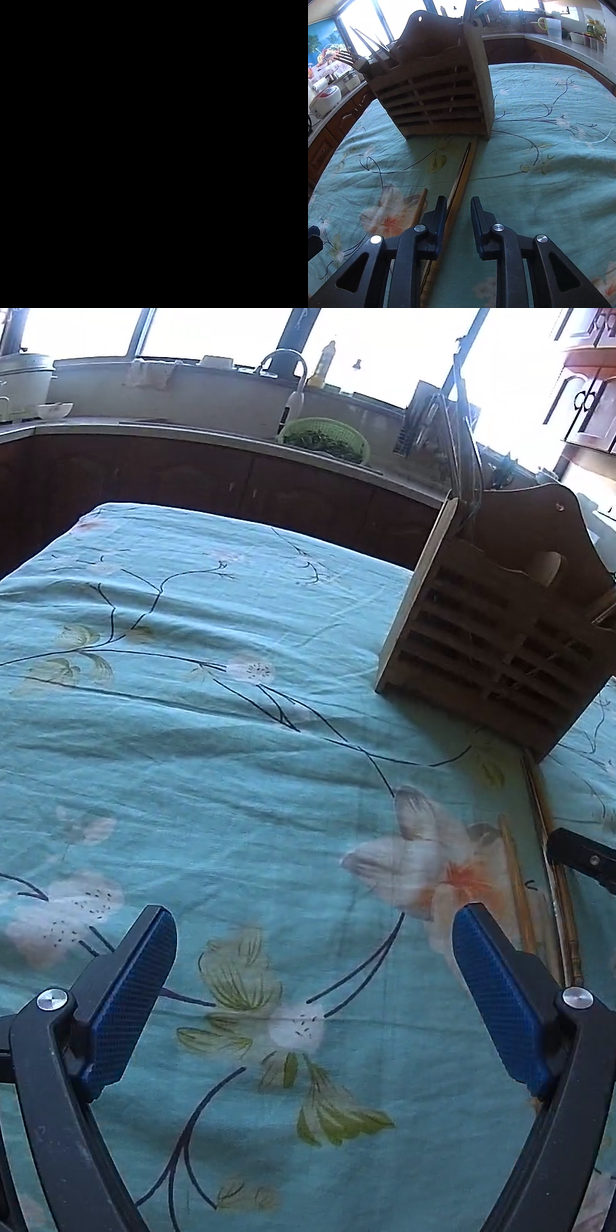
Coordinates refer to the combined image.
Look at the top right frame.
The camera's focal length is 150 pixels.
Need to know if point (503, 76) is further from the camera than the shorter stick at pixel (420, 206).
Yes
Need to know if the slatted wooden utensil holder at pixel (440, 95) is further from the camera than point (475, 261).
Yes
Need to know if point (336, 118) is further from the camera than point (396, 90).
Yes
Need to know if point (393, 196) is further from the camera than point (338, 125).
No
